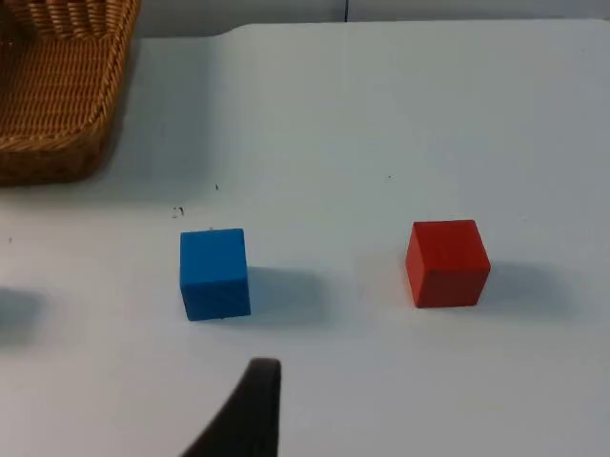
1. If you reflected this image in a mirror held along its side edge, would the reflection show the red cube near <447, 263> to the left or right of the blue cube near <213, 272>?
left
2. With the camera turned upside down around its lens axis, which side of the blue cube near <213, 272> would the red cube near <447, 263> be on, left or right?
left
